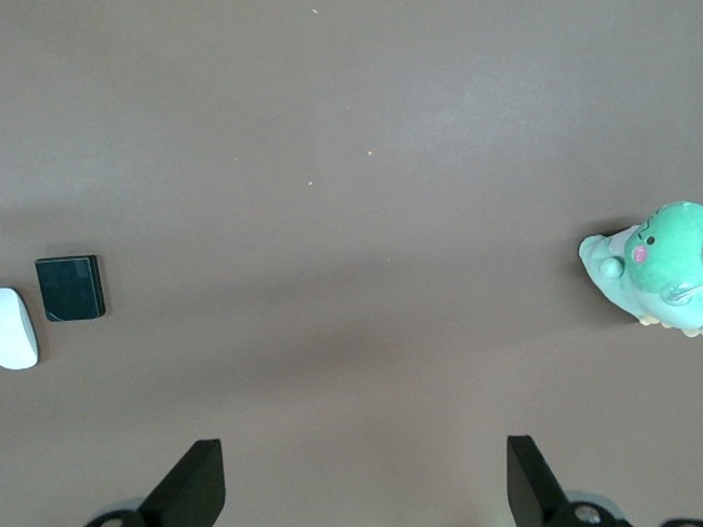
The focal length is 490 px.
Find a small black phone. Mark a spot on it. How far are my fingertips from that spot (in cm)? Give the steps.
Where the fingertips would meet: pixel (365, 446), depth ≈ 16.4 cm
Small black phone: pixel (71, 287), depth ≈ 62.2 cm
Ahead = object depth - fingertip depth = 62.2 - 16.4 = 45.8 cm
Right of the fingertips ≈ -41.2 cm
Down from the fingertips ≈ -3.7 cm
Total distance = √(ahead² + right² + down²) = √(45.8² + (-41.2)² + (-3.7)²) = 61.7 cm
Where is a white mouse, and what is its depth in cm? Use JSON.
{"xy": [15, 340], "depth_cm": 63.1}
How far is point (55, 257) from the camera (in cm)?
62.6
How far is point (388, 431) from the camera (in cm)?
66.7
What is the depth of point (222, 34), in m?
0.575
